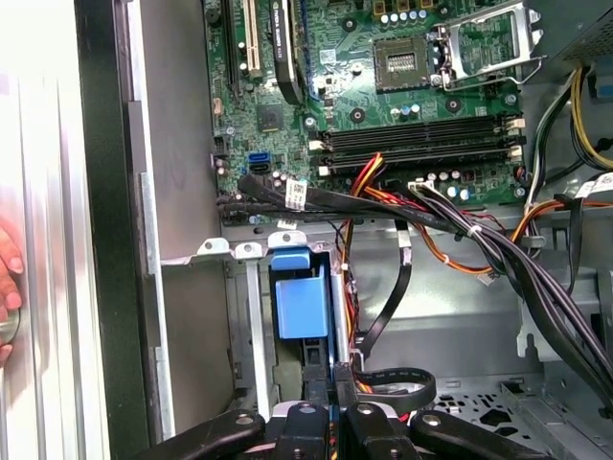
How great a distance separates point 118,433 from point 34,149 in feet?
1.02

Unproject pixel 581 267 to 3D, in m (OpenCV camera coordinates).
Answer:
(0.171, 0.021, 0.232)

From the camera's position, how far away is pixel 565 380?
0.881 feet

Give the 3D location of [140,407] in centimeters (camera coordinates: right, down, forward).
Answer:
(-6.9, 7.3, 15.9)

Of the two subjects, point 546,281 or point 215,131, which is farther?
point 215,131

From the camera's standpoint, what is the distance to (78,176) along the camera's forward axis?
1.145 feet

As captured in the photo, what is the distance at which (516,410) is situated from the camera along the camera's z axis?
0.27 metres

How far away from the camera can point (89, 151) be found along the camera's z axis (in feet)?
0.53

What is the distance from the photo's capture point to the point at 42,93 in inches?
13.91

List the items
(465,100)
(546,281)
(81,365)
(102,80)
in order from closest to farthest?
(102,80) < (546,281) < (465,100) < (81,365)

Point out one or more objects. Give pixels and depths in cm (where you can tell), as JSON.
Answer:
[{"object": "black wire", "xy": [420, 391]}, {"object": "motherboard", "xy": [383, 87], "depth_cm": 30.0}]

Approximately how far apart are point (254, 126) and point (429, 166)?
0.14 metres

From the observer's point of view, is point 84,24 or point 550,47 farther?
point 550,47

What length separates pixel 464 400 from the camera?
29.2 cm

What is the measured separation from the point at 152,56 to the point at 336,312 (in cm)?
17.7

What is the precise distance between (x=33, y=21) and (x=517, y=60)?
1.392 ft

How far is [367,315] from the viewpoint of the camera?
1.046ft

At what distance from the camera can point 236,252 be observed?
170 millimetres
